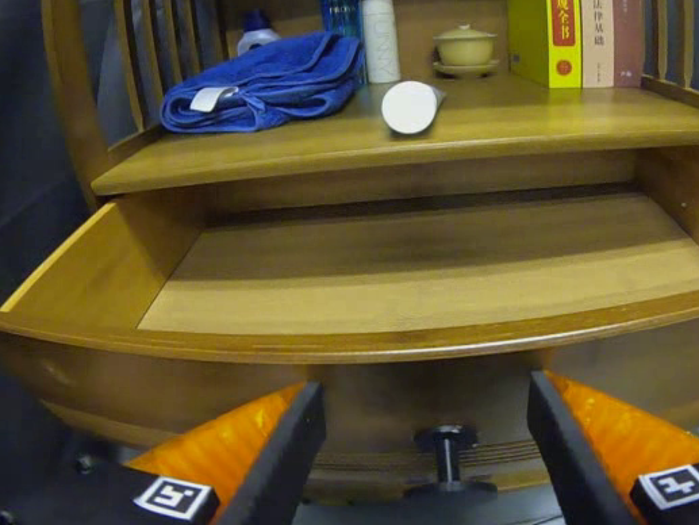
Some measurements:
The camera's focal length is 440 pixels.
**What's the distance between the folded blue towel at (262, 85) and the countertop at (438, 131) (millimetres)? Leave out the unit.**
168

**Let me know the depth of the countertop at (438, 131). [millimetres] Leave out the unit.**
288

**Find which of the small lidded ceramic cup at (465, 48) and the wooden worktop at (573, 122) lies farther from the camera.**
small lidded ceramic cup

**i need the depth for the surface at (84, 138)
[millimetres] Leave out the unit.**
308

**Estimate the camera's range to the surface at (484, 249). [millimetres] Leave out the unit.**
359

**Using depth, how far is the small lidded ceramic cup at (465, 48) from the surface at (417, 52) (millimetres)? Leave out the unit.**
103

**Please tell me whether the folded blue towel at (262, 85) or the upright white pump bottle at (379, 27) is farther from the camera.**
upright white pump bottle

